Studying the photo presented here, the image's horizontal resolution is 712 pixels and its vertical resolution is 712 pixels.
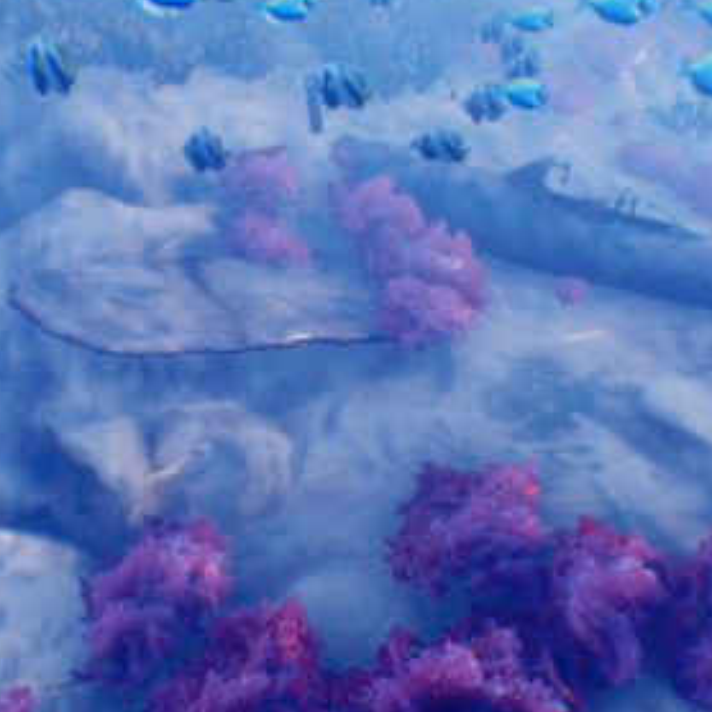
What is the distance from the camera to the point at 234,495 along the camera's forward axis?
7.71m

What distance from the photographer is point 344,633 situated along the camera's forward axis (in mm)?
6109

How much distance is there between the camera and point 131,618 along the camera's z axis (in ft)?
20.3

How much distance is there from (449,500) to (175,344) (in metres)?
2.82

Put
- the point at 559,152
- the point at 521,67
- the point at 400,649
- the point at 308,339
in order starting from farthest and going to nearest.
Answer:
the point at 559,152 > the point at 521,67 > the point at 308,339 > the point at 400,649

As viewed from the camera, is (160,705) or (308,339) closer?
(160,705)

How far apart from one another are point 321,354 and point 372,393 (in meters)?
0.95

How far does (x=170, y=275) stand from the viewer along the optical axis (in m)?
8.74

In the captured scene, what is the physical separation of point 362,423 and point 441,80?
935 cm

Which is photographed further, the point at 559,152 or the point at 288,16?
the point at 559,152

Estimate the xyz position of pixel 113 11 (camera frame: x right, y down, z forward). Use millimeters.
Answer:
(-4017, -5695, 13643)

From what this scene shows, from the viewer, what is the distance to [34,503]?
8036 millimetres

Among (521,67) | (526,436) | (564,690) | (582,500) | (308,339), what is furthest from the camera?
(521,67)

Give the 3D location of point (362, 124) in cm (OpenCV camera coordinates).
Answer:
(10, -397, 1417)

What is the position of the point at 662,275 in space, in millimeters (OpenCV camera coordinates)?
(3634, -953, 9807)

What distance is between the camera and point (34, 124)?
39.5 ft

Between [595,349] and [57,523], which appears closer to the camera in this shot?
[57,523]

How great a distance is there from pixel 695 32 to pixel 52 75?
15312 millimetres

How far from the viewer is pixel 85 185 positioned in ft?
36.9

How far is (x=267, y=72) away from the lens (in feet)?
47.2

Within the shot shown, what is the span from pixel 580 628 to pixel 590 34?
15.0 meters

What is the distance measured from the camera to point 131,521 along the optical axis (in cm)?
751

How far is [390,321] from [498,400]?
150 centimetres
